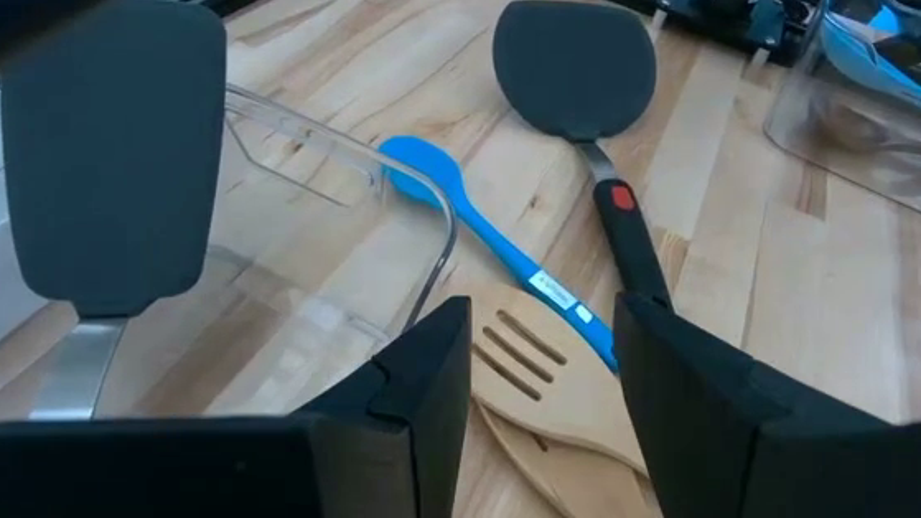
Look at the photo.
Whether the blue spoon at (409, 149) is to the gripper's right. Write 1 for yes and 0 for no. 0
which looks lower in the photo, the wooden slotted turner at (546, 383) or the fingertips The wooden slotted turner at (546, 383).
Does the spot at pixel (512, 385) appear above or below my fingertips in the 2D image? Below.
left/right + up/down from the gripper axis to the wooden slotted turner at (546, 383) Right: 1.2 centimeters, then down: 10.2 centimeters.
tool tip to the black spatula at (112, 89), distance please 19.7 centimeters.
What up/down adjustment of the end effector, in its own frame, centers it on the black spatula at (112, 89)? Up: 3.5 centimeters.
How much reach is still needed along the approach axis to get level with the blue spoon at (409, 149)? 24.6 centimeters.
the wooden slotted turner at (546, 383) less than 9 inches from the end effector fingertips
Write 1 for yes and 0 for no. 1
